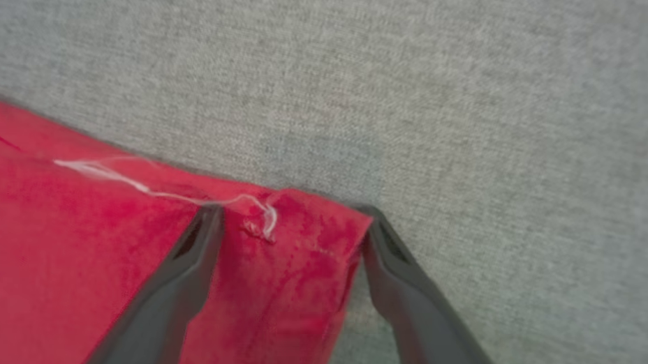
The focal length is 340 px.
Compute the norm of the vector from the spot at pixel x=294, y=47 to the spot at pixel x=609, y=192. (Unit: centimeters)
~9.1 centimeters
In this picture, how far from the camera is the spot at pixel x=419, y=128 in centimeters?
About 9.6 centimeters from the camera.
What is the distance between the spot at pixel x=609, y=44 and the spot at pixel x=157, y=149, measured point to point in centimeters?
That's roughly 12.4 centimeters.
